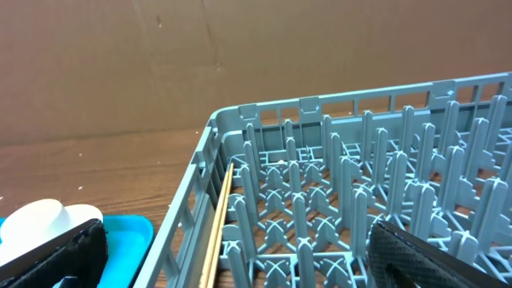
### Approach-axis distance from fingertips to the pale wooden stick at (225, 189), please. In centimetres, please. Number only.
23.3

### Compared with the jaws, is the pale wooden stick at (225, 189) on the left or the right?
left

